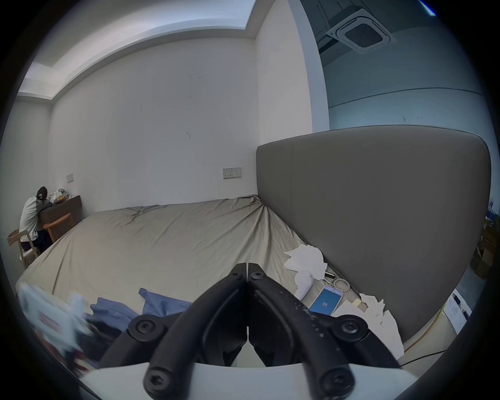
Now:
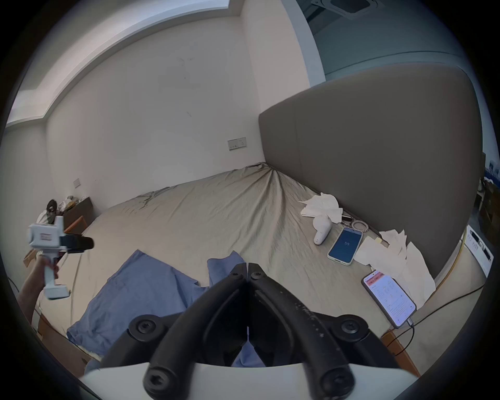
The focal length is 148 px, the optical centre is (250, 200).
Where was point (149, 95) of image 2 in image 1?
[153, 107]
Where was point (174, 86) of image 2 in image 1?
[179, 104]
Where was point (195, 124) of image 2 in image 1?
[194, 147]
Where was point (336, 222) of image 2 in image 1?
[318, 278]
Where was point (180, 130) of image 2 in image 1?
[177, 150]
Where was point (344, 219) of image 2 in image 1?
[327, 276]
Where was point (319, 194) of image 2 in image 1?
[306, 243]
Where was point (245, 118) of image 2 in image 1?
[243, 148]
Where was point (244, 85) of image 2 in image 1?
[248, 114]
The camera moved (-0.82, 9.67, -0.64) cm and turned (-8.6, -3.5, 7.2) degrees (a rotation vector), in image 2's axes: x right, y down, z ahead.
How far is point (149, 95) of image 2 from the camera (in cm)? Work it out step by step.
In image 1: (153, 107)
Lens distortion: too large to triangulate
Depth: about 97.9 cm
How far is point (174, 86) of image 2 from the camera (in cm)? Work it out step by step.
In image 1: (179, 104)
Lens distortion: too large to triangulate
Depth: about 101.4 cm
